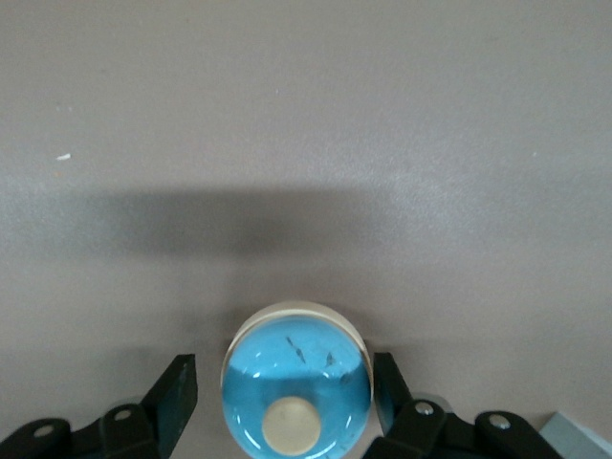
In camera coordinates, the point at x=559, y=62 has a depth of 6.0 inches.
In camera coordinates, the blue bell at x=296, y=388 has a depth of 5.1 inches.
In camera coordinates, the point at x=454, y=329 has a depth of 6.3 inches.
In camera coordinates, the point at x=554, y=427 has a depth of 6.2 inches.
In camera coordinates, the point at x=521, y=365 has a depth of 6.3 inches.
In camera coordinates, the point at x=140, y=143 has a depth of 6.3 inches.
